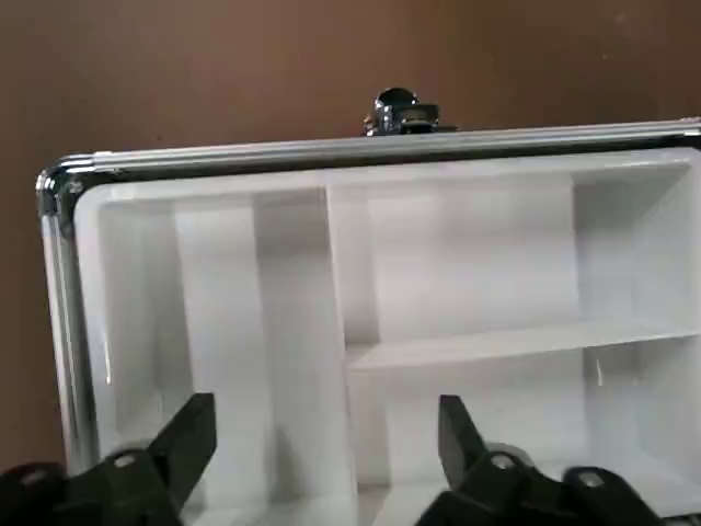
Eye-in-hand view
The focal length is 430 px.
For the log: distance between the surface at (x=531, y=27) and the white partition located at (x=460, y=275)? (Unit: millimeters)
189
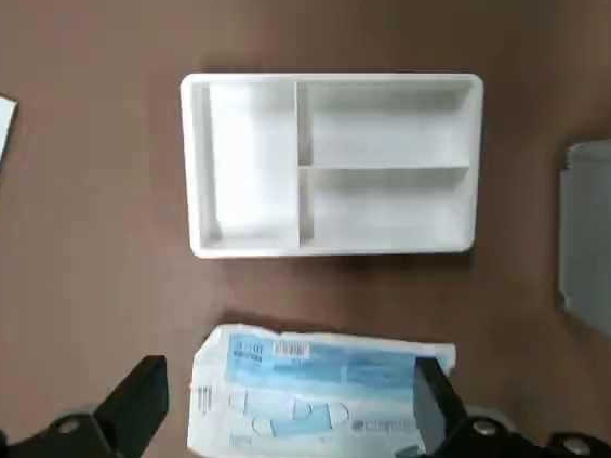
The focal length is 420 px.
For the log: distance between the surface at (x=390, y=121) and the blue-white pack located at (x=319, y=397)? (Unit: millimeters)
259
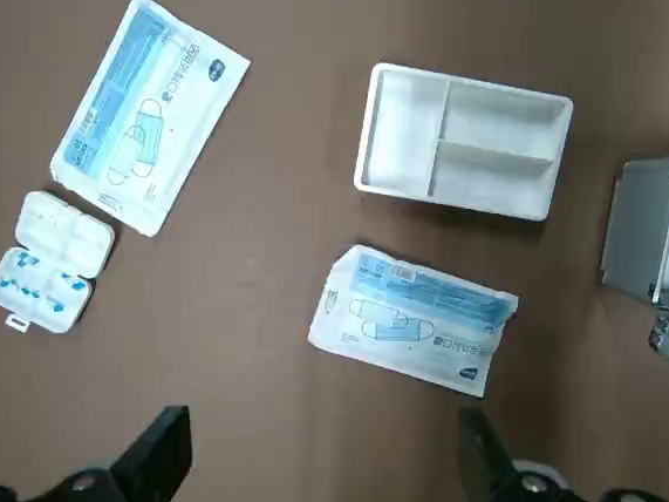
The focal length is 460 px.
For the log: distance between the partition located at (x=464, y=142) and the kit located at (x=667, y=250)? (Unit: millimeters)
246
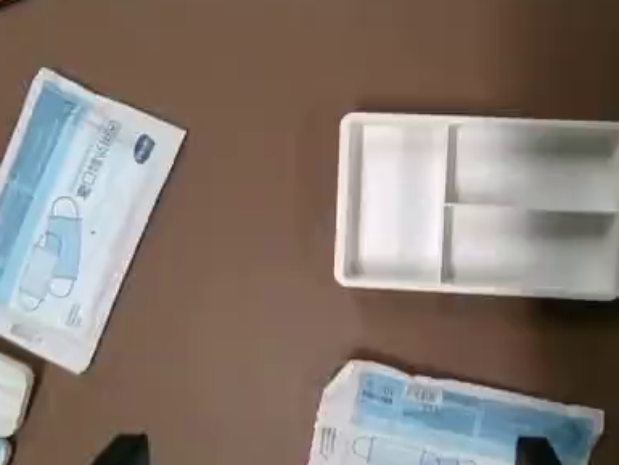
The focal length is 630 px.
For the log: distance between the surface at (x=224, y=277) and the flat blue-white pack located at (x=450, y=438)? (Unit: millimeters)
246
